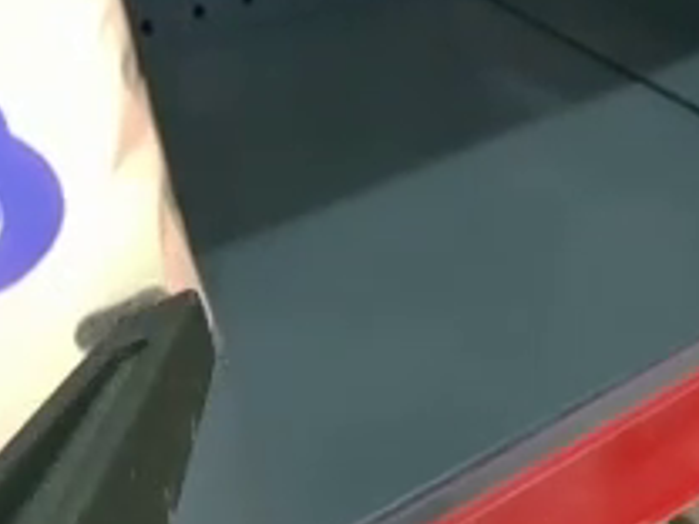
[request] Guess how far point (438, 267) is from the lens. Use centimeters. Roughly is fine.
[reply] 39
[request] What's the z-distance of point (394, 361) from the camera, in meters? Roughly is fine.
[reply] 0.35
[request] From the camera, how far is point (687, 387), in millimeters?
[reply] 332
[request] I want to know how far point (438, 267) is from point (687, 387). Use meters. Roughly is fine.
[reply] 0.10
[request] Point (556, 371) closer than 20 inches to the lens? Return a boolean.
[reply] True
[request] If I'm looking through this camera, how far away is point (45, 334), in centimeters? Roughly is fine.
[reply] 31
